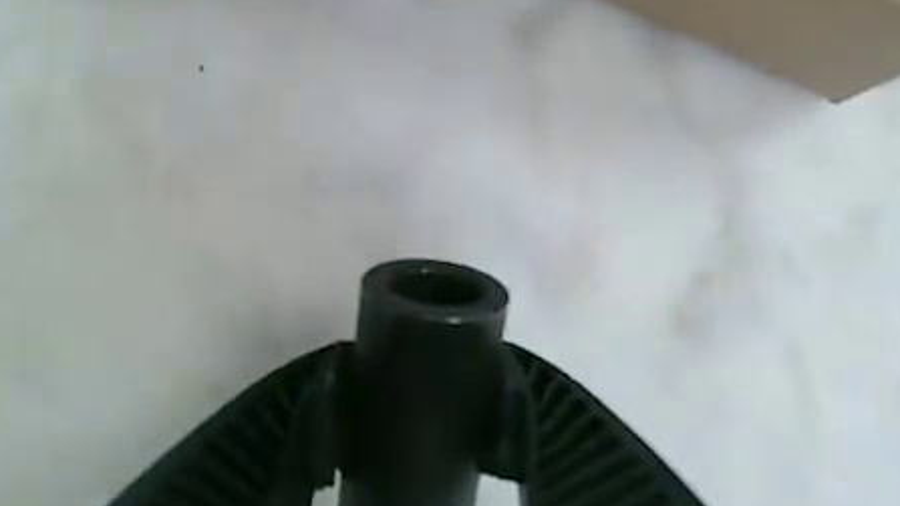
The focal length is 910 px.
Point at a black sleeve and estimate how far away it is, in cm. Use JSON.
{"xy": [425, 363], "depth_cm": 10.9}
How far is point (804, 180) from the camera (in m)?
0.141
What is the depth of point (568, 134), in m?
0.142
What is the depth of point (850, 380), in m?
0.140
